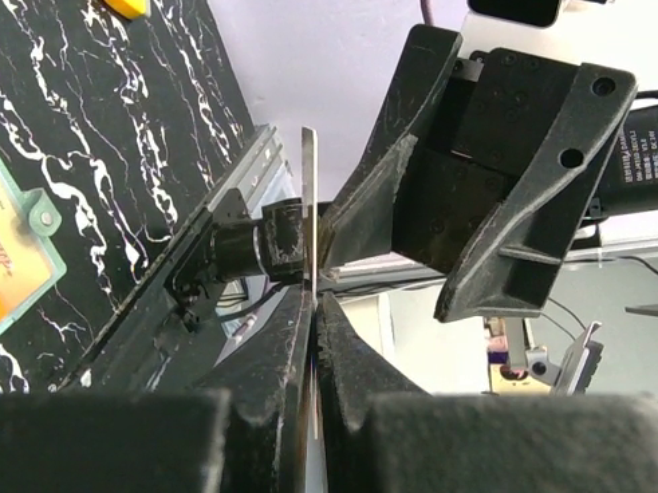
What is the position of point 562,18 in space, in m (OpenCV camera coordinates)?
(0.102, -0.100, 0.227)

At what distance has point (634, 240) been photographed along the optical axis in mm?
734

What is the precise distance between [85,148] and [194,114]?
0.196m

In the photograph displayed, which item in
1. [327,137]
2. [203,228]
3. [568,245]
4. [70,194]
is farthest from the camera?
[327,137]

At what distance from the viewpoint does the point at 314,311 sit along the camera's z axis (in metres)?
0.121

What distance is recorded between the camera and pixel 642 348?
176.9cm

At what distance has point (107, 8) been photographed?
467 millimetres

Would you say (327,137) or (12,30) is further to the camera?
(327,137)

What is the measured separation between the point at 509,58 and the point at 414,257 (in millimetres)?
96

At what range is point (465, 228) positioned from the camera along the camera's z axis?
0.767ft

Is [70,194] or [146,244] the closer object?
[70,194]

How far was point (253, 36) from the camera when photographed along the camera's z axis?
28.21 inches

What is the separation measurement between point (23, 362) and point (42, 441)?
36.2 centimetres

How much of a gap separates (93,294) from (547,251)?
0.336 meters

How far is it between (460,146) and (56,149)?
308 millimetres

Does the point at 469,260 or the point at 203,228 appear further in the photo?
the point at 203,228

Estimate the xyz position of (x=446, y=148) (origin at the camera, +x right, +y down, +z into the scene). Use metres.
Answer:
(0.054, -0.045, 0.239)

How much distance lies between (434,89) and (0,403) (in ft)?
0.688

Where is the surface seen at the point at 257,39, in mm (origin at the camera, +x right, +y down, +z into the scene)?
(-99, -288, 719)

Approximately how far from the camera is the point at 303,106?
0.769 m

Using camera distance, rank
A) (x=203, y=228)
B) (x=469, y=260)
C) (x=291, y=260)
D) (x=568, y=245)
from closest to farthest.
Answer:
(x=469, y=260)
(x=568, y=245)
(x=291, y=260)
(x=203, y=228)

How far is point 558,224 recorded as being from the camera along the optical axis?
0.681 feet

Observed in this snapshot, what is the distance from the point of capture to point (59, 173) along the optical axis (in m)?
0.387
